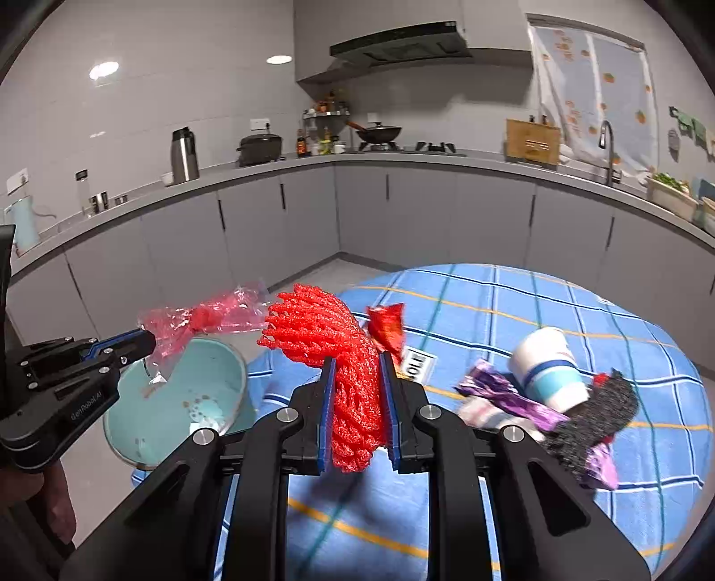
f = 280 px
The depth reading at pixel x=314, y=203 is 65.7 inches.
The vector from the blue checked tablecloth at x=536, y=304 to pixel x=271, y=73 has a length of 89.9 inches.
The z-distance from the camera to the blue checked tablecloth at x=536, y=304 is 14.4 inches.
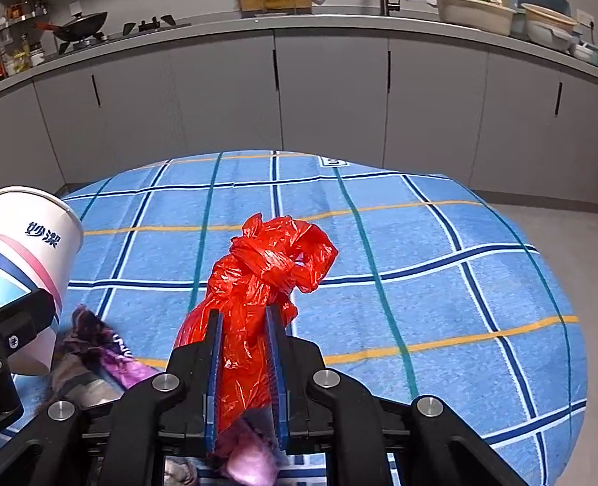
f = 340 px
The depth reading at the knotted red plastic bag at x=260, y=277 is 4.9 inches.
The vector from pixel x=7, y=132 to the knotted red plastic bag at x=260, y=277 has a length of 67.5 inches.
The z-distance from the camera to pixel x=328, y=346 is 9.1 inches.
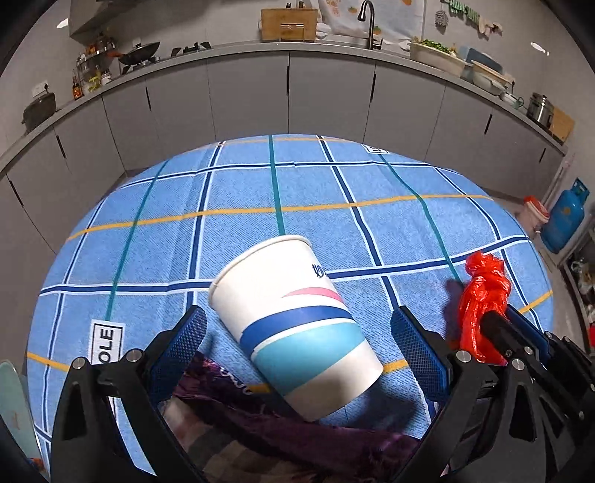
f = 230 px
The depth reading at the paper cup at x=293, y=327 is 3.8 inches.
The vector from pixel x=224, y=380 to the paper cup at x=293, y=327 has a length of 2.3 inches.
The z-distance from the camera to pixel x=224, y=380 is 4.3 inches.
